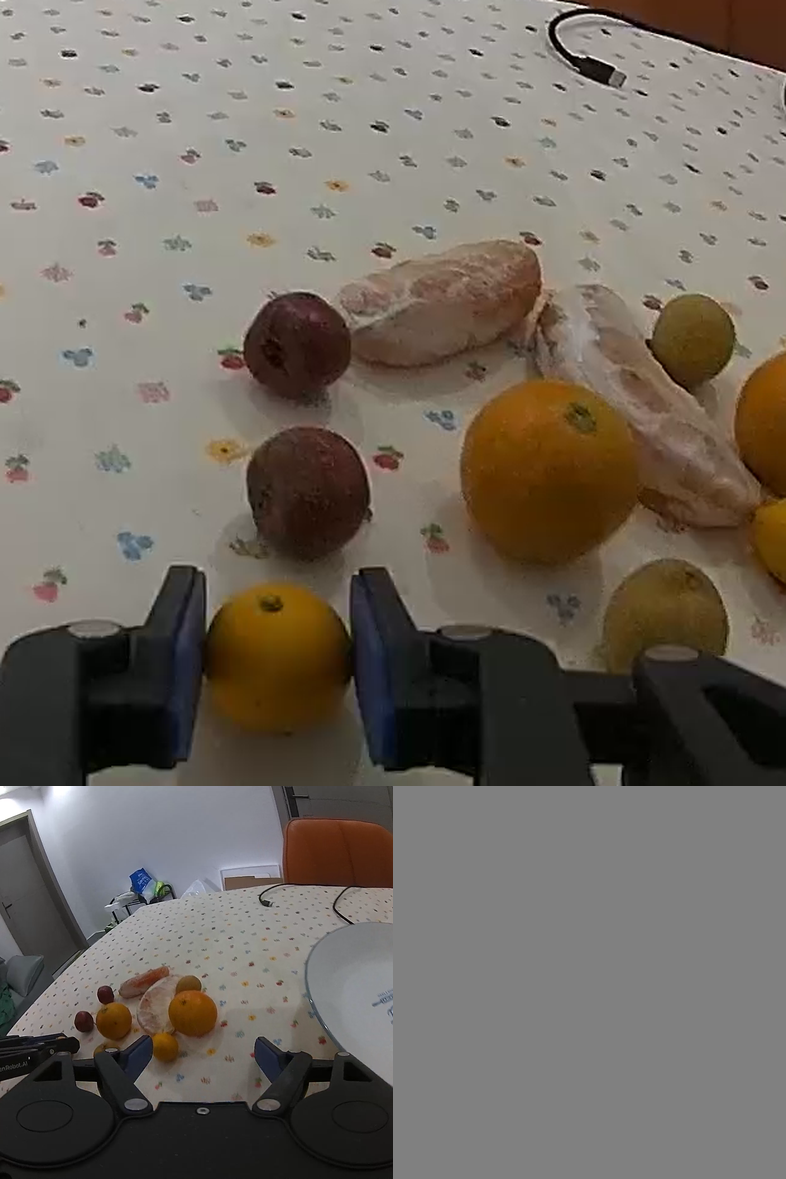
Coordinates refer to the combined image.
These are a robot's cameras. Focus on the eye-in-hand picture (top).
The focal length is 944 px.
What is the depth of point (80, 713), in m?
0.085
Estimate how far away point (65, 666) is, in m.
0.093
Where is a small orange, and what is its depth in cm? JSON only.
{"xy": [277, 657], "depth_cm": 13.2}
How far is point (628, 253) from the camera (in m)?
0.310
